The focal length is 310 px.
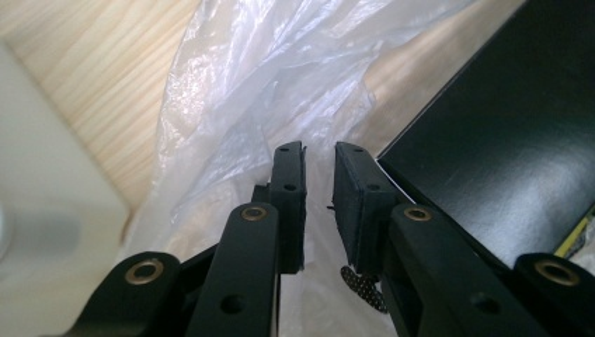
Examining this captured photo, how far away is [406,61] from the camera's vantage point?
14.1 cm

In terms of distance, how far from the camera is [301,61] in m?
0.138

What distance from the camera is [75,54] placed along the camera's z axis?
0.172 metres

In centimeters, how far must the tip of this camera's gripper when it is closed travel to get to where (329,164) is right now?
2.0

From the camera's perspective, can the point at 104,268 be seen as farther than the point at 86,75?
No

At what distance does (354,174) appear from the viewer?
3.44 inches

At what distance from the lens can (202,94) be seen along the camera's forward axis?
144mm

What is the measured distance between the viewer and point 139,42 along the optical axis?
169mm

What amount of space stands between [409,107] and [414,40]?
0.032m

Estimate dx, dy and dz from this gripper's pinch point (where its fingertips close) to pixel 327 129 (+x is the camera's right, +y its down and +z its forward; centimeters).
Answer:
(0.3, -1.9, 2.1)

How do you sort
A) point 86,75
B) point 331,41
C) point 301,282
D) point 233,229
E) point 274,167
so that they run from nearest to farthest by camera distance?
point 233,229
point 274,167
point 301,282
point 331,41
point 86,75

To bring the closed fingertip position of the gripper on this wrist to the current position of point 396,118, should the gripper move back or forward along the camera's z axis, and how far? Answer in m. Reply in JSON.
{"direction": "forward", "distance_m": 0.023}

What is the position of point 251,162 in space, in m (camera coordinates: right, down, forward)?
(-0.020, -0.003, 0.132)

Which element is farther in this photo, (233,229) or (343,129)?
(343,129)

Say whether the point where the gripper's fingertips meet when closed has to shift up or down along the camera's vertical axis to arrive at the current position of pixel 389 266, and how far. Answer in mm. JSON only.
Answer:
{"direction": "down", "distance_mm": 23}

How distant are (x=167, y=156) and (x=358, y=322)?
0.109 m

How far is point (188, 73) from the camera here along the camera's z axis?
5.82 inches

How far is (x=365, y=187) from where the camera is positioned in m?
0.080

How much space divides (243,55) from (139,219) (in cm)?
9.1

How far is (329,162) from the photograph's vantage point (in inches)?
5.16

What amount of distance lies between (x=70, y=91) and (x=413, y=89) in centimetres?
18.1

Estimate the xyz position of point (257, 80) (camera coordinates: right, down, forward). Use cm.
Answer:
(-1.8, -4.0, 13.9)

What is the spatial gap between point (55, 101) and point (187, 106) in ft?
0.274

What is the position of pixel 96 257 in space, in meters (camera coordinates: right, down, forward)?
(-0.082, 0.036, 0.123)

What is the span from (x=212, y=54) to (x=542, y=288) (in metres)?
0.148

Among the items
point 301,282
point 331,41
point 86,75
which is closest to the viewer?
point 301,282
